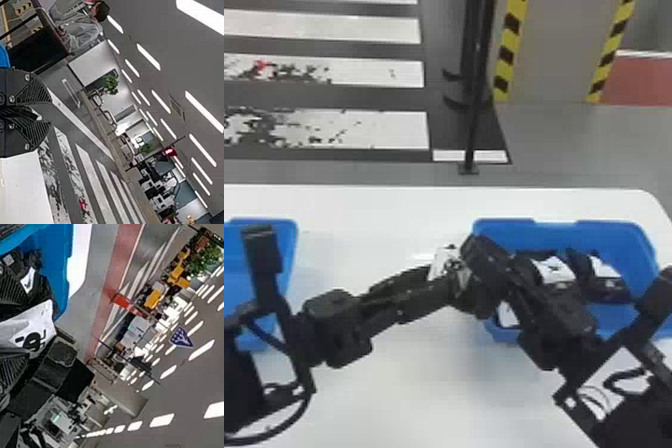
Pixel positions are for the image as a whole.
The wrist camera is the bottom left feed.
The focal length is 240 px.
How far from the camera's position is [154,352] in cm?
885.5

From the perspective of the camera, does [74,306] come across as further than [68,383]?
No

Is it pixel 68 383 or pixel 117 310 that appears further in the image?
pixel 117 310

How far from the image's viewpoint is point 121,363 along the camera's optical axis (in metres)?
8.835

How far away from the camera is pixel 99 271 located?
3.409m

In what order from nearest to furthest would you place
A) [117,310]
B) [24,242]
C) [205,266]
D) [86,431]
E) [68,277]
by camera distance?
[24,242]
[68,277]
[117,310]
[86,431]
[205,266]

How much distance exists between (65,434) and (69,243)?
22.633 ft

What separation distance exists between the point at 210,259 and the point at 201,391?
6.596 m

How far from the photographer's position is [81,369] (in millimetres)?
4953

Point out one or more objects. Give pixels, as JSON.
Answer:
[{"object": "packet", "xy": [25, 328]}]

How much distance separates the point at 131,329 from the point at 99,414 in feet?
10.325

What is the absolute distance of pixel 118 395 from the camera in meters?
7.840

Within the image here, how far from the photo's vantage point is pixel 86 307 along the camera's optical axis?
3.986 meters

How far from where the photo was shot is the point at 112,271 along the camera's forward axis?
12.691ft

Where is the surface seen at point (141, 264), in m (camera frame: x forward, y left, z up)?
(5.378, -0.665, 1.648)

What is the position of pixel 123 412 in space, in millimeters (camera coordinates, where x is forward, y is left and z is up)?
(7585, -370, -2466)

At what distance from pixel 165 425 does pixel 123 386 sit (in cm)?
319.1

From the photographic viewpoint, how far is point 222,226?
213.6 cm
